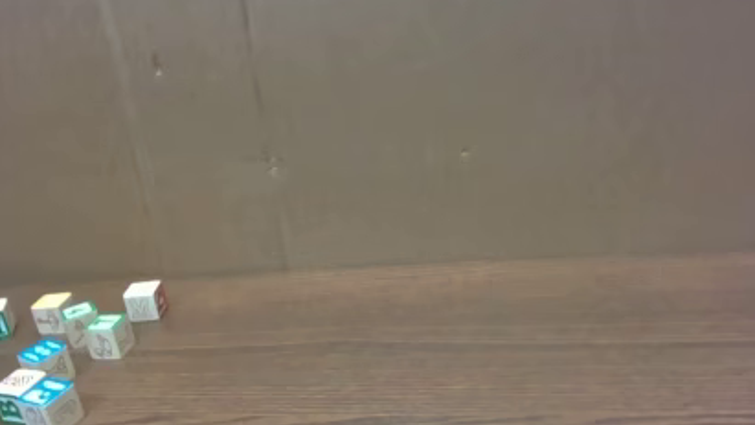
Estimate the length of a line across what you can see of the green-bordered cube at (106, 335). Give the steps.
Physical size ≈ 3.9 cm
Opposite edges: (87, 335), (133, 335)
Size in the image = 133 − 87 = 46 px
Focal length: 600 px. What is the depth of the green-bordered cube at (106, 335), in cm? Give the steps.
Depth = focal length × physical size ÷ size in the image = 600 × 3.9 ÷ 46 = 50.9 cm
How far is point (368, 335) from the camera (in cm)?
50.6
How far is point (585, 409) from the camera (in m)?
0.39
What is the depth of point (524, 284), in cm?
55.9
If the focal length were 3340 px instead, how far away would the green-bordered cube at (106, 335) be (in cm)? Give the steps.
Depth = focal length × physical size ÷ size in the image = 3340 × 3.9 ÷ 46 = 283.2 cm
